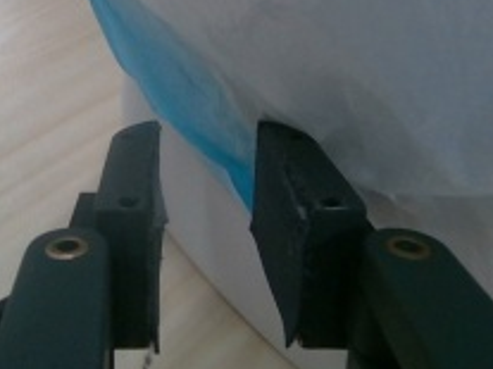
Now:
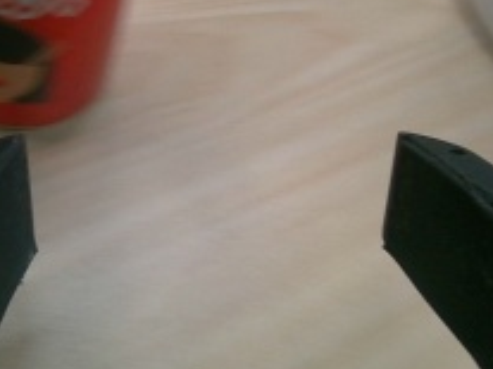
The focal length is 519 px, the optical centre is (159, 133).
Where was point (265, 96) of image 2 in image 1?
out of view
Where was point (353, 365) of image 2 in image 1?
out of view
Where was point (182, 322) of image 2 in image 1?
out of view
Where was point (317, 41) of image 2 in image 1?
out of view
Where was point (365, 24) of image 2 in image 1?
out of view
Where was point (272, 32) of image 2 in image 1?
out of view
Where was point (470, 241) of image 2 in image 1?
on the gripper
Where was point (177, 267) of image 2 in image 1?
out of view
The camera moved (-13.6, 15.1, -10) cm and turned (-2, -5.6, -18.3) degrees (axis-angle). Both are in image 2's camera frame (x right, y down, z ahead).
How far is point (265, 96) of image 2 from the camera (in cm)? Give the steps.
Match in image 1: out of view, so can't triangulate
Depth by eye ≈ 18.6 cm
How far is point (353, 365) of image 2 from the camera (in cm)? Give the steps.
Match in image 1: out of view, so can't triangulate
Depth by eye ≈ 13.8 cm
